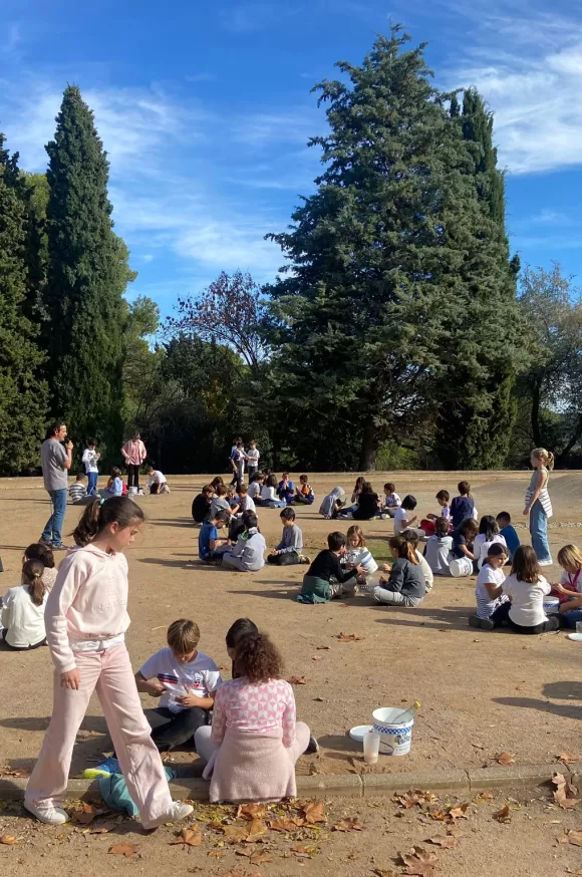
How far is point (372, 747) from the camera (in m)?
5.027
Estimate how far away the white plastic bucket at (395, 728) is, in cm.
508.6
